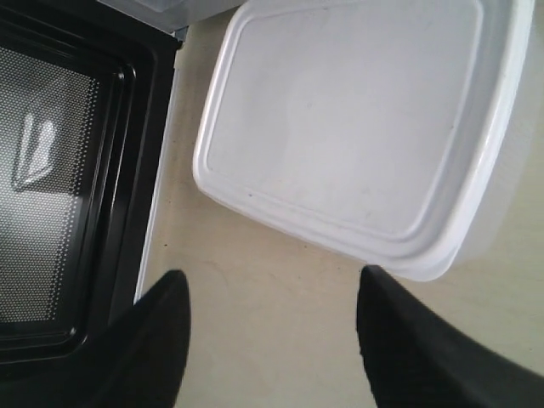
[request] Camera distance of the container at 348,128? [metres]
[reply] 0.212
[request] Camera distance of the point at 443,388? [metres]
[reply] 0.061
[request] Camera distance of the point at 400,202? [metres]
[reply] 0.182
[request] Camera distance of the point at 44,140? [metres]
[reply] 0.354
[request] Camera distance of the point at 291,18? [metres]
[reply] 0.254
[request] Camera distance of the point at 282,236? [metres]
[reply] 0.307
